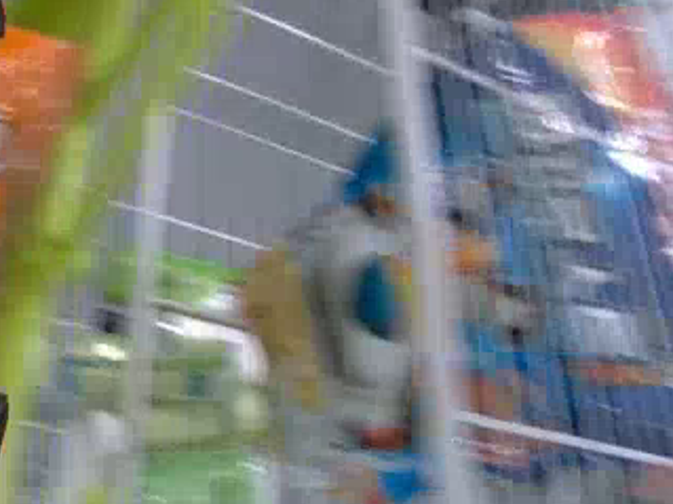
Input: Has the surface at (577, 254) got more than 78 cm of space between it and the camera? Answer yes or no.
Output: no
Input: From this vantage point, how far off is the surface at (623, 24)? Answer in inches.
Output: That's 20.9 in.
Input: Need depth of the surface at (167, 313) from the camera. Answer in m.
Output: Roughly 0.804 m.
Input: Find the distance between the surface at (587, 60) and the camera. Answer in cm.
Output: I'd say 49.7 cm.
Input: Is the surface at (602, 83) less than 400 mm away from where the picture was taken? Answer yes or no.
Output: no
